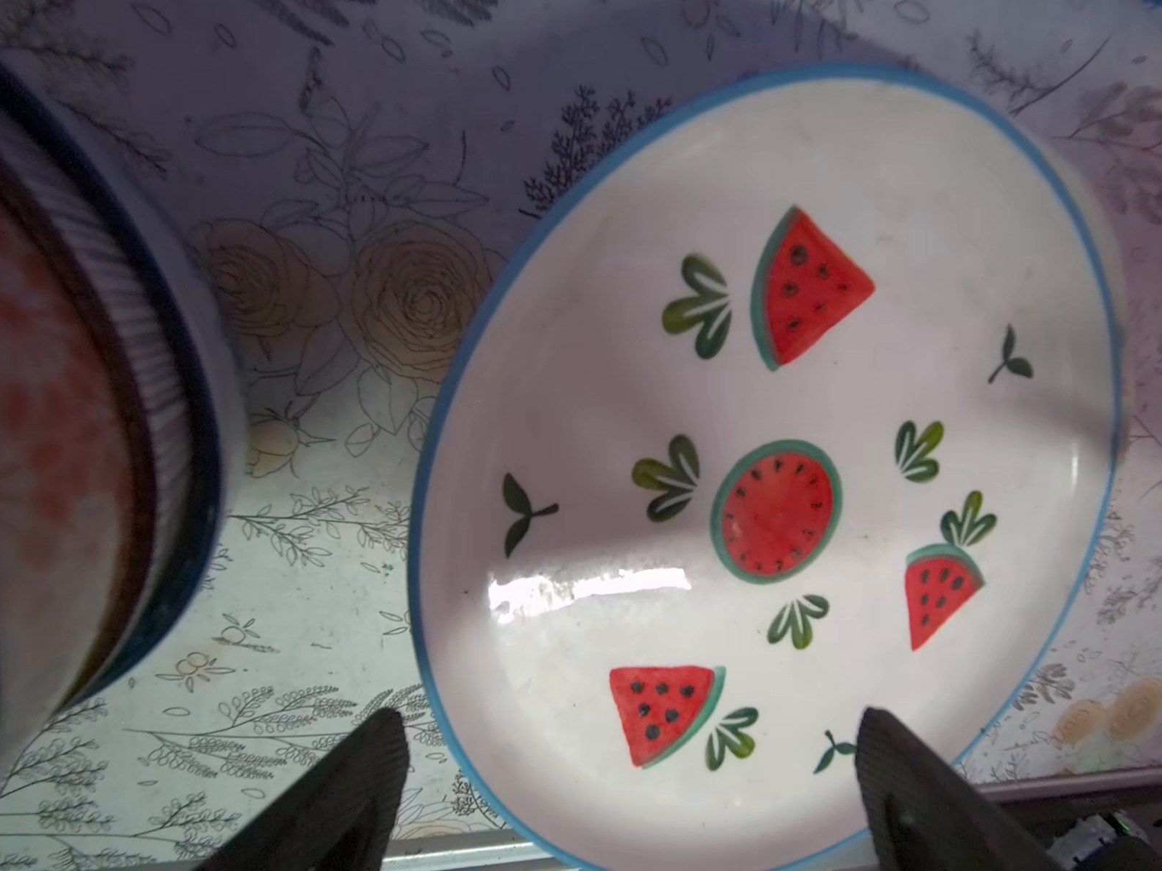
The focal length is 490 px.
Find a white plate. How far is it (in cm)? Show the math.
Pixel: (574, 391)
Endpoints: (532, 837), (996, 115)
Span in pixels = sqrt((996 - 532)^2 + (837 - 115)^2) = 858 px
Actual span: about 19.6 cm
Distance = focal length * actual span / span in pixels = 490 * 19.6 / 858 = 11.2 cm
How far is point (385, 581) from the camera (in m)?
0.152
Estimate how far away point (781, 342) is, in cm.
12.5
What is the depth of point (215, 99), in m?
0.111
